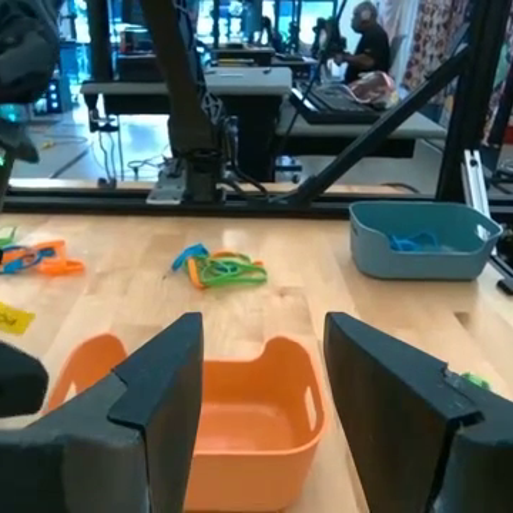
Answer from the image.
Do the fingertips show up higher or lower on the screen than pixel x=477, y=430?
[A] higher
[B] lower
[A] higher
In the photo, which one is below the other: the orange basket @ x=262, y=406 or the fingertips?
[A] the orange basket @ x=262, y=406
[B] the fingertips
[A] the orange basket @ x=262, y=406
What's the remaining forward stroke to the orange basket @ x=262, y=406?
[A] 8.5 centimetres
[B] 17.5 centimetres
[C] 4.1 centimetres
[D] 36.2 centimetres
[B] 17.5 centimetres
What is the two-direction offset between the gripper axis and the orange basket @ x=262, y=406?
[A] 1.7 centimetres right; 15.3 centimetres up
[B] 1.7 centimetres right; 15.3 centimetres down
[B] 1.7 centimetres right; 15.3 centimetres down
